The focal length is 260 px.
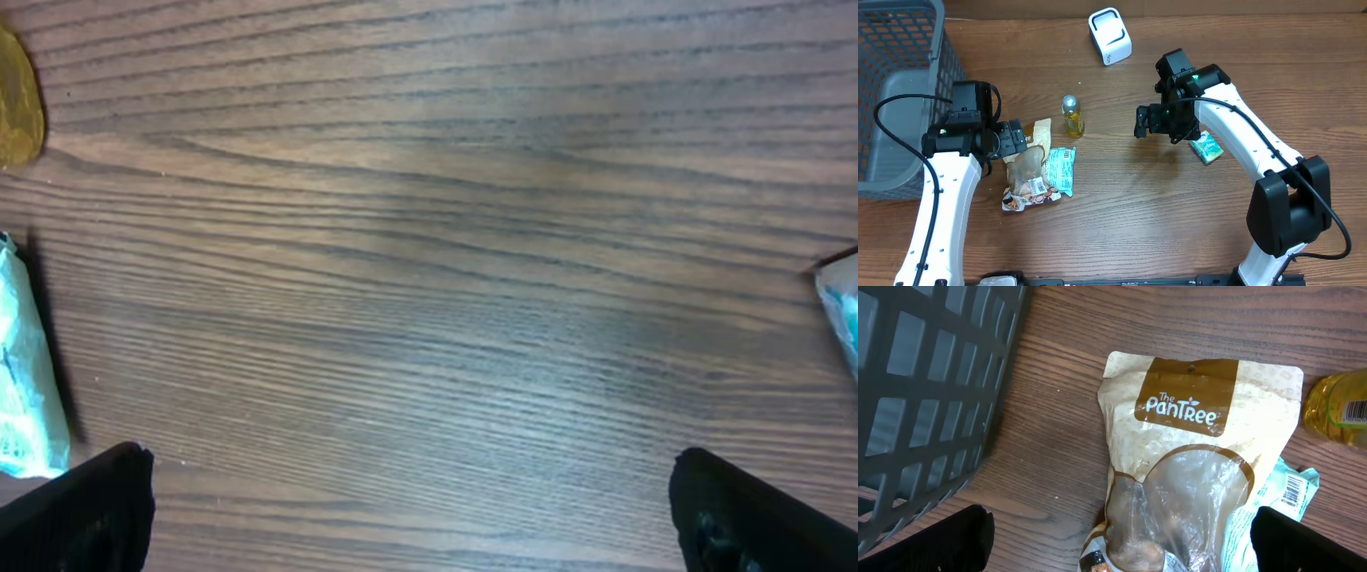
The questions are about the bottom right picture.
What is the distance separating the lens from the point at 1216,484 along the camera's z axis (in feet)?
0.615

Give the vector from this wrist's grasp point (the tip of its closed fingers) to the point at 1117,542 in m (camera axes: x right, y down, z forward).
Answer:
(0.004, 0.059, 0.118)

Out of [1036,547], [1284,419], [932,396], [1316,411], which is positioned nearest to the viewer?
[932,396]

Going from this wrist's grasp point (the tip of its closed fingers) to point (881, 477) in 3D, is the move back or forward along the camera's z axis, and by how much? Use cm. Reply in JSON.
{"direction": "forward", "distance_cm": 2.2}

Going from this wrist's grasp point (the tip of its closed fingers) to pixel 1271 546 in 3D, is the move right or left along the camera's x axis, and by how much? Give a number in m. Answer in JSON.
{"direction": "right", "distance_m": 0.052}

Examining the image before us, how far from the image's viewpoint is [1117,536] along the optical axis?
0.699 feet

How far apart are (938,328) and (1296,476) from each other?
27.4 cm

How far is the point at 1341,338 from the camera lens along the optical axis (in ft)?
0.752

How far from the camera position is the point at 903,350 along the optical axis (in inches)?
4.23

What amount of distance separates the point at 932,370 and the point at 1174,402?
15.6 centimetres

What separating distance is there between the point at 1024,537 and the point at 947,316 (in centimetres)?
21.6

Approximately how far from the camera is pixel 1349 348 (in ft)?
0.751

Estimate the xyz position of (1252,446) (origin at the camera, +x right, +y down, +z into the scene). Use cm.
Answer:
(10.0, 1.2, 18.6)

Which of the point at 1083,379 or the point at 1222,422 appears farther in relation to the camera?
the point at 1083,379

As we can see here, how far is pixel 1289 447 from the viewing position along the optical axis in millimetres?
238

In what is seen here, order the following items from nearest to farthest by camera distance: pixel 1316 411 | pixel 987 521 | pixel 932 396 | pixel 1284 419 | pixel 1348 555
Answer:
pixel 1348 555 < pixel 987 521 < pixel 932 396 < pixel 1284 419 < pixel 1316 411

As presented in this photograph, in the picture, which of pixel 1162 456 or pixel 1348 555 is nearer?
pixel 1348 555

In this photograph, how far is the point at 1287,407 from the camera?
0.180m

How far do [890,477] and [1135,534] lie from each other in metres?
0.159

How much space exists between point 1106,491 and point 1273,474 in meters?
0.149

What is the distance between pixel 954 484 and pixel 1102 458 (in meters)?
0.124

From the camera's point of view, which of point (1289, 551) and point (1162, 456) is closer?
point (1289, 551)

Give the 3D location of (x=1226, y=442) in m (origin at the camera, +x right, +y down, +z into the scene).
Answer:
(0.083, 0.009, 0.190)

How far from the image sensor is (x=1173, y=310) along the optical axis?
0.784 feet

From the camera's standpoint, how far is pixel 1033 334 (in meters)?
0.250

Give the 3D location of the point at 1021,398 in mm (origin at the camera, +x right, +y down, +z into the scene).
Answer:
(-91, -31, 254)

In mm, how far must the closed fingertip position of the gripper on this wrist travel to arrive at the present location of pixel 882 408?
106
